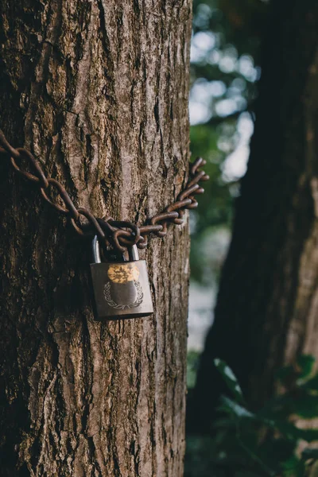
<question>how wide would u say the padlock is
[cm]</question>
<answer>About 5.2 centimetres</answer>
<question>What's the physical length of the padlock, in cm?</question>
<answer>About 8.0 centimetres</answer>
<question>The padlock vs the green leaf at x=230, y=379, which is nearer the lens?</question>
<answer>The padlock</answer>
